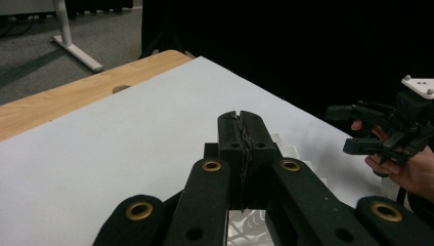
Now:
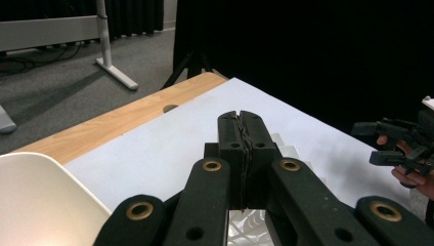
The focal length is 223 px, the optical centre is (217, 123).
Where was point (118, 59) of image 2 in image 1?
[80, 38]
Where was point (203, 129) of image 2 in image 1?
[158, 114]
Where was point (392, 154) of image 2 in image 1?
[368, 141]
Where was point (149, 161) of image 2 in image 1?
[84, 153]
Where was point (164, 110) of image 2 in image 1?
[113, 91]
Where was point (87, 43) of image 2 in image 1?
[43, 18]
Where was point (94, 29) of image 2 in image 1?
[48, 1]
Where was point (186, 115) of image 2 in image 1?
[139, 97]
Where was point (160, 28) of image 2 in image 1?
[129, 5]
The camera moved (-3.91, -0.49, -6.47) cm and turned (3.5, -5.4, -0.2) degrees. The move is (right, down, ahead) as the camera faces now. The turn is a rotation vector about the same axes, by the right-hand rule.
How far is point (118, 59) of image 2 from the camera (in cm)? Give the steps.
In image 1: (80, 38)
Lens distortion: small
Without the rotation = (80, 38) rotated by (-3.5, 5.4, 0.2) degrees = (110, 57)
Shift in x = 110 - 118 = -8 px, too small to triangulate
Estimated depth ≈ 191.9 cm
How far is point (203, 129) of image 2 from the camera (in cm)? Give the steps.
In image 1: (158, 114)
Lens distortion: small
Without the rotation = (158, 114) rotated by (-3.5, 5.4, 0.2) degrees = (180, 128)
Shift in x = 180 - 203 = -23 px
Pixels from centre = 180 - 217 = -37 px
Depth = (focal length · move right - pixels from centre · move ahead) / shift = (223 · (-3.91) - (-37) · (-6.47)) / (-23) = (-871.93 - 239.39) / (-23) = -1111.32 / (-23) = 48.3 cm
